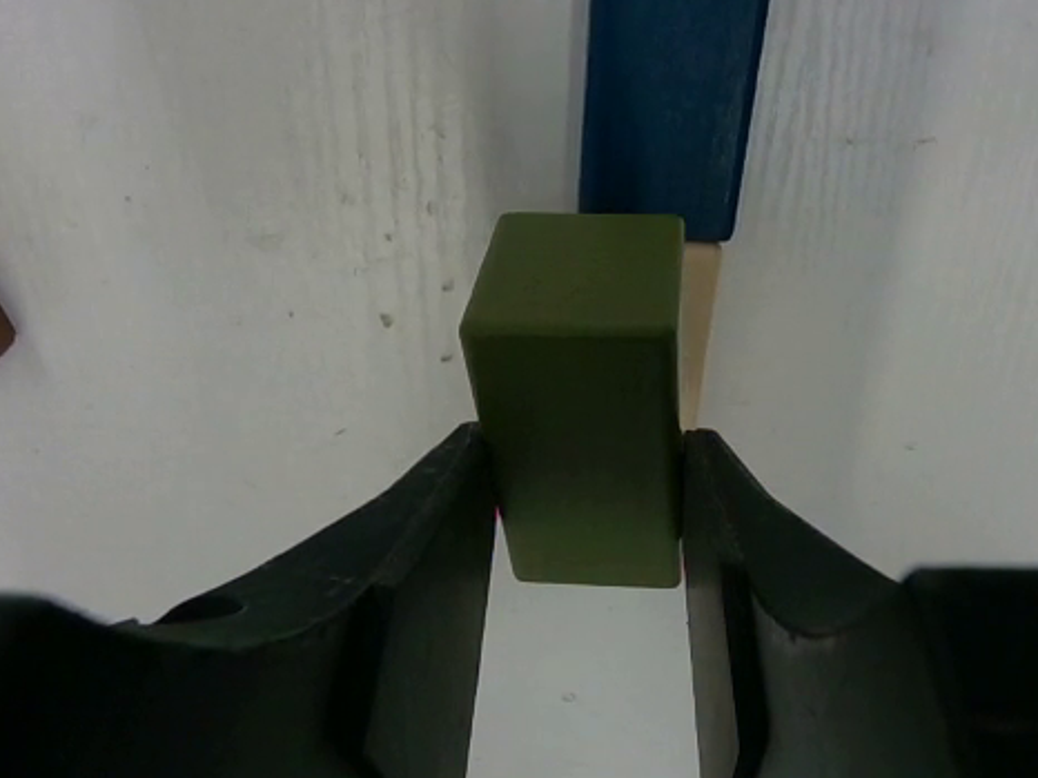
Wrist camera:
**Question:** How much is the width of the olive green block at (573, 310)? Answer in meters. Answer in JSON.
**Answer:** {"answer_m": 0.029}

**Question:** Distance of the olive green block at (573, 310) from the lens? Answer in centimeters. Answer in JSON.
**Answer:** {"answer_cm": 12.0}

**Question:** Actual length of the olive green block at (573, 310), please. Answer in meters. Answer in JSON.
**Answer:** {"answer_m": 0.064}

